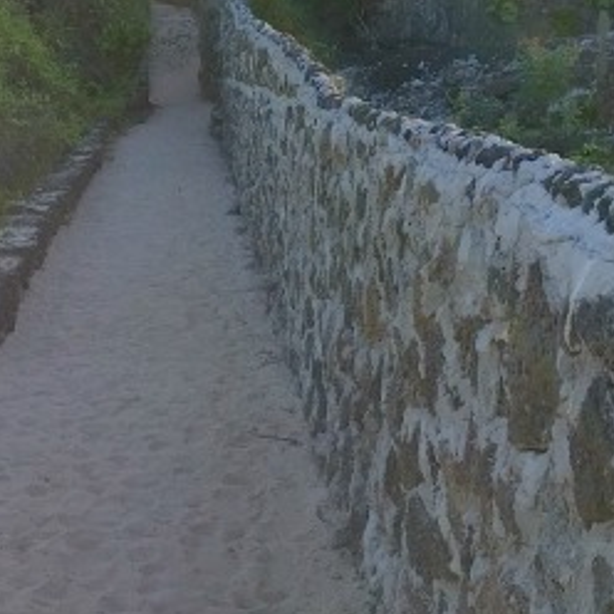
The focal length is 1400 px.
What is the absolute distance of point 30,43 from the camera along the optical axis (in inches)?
614

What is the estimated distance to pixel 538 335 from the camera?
2814 mm

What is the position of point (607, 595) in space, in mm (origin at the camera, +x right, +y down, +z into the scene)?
(503, 482, 2471)

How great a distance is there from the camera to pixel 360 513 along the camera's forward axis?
484 centimetres

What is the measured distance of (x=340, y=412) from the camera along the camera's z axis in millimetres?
5369

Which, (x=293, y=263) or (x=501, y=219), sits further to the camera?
(x=293, y=263)

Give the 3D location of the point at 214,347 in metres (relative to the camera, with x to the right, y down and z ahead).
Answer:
(-0.50, 0.22, 7.58)

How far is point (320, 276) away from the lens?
6.03m

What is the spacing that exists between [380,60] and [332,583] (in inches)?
552

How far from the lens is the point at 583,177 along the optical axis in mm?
2869

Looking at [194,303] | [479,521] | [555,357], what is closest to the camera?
[555,357]

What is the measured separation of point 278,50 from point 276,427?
384cm

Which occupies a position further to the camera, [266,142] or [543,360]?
[266,142]

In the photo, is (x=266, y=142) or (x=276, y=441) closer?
(x=276, y=441)

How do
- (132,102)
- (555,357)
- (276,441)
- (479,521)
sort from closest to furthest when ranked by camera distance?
1. (555,357)
2. (479,521)
3. (276,441)
4. (132,102)

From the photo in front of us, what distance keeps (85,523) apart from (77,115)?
1083 cm

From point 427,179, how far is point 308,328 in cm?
268

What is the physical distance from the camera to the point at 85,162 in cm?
1277

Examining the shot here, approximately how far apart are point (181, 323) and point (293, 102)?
4.82 ft

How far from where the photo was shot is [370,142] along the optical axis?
4857mm

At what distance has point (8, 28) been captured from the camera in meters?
15.3

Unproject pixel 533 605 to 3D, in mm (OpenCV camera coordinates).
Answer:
(439, 580, 2859)

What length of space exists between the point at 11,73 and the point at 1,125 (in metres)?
2.96
